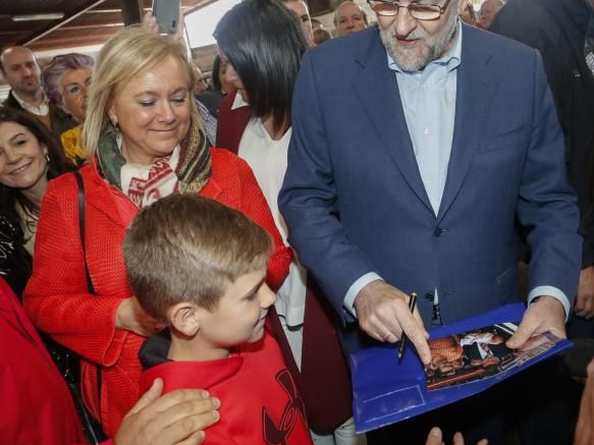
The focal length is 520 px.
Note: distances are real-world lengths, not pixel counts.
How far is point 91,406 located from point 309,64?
148 cm

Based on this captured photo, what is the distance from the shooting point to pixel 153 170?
1.98 meters

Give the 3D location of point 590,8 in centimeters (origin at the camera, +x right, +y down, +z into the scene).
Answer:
(145, -105, 244)

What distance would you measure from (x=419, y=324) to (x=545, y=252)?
0.57 m

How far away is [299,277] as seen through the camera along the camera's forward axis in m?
2.35

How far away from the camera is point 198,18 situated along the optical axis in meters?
15.3

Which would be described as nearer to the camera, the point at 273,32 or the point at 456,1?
the point at 456,1

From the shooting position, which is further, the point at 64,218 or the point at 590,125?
the point at 590,125

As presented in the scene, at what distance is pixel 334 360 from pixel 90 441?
98 cm

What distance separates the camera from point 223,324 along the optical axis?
1387 millimetres

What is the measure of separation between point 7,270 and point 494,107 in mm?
2061

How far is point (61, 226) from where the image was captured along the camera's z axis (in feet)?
6.09

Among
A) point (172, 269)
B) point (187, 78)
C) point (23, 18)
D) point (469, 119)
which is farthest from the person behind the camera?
point (23, 18)

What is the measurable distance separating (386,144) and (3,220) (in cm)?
189

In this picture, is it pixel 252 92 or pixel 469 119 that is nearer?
pixel 469 119

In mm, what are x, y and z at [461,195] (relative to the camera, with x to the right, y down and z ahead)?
(527, -89, 1637)

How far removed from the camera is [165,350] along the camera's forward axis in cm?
149

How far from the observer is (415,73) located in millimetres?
1747

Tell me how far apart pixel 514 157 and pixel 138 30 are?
1487mm

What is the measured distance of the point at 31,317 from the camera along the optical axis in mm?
1905

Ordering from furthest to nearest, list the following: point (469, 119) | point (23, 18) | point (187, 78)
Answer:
point (23, 18) → point (187, 78) → point (469, 119)

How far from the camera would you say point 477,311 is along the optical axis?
1.76m

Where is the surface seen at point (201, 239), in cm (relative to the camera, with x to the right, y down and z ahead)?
(-24, 4, 137)
